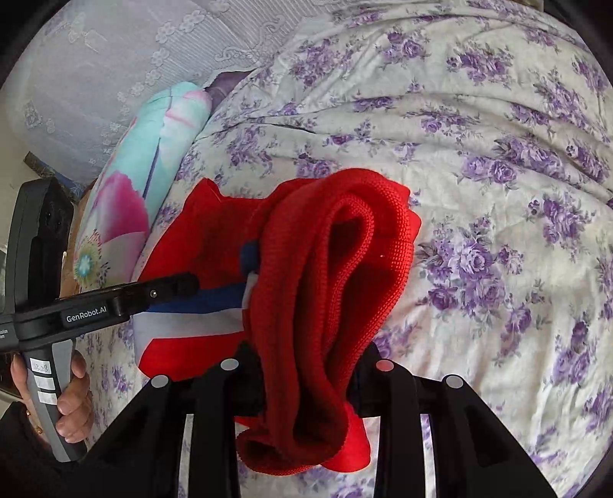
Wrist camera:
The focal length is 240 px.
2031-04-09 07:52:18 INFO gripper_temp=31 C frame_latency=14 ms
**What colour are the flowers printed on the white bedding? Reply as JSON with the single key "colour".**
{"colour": "purple"}

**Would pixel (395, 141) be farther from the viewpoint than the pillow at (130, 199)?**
No

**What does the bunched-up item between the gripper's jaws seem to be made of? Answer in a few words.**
Soft, textured fabric

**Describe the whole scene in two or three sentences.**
A black gripper holds a bunched red piece of fabric with blue and white stripes above bedding printed with purple flowers. At the left, a hand grips a second black device marked GenRobot.AI. Behind it are a turquoise cushion-like item with a pink flower design and a pale, patterned lacy surface.

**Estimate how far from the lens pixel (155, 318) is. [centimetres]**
The camera is 15.4 cm from pixel (155, 318).

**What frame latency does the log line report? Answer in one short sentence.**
The frame latency is 14 ms.

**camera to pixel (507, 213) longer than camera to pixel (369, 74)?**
No

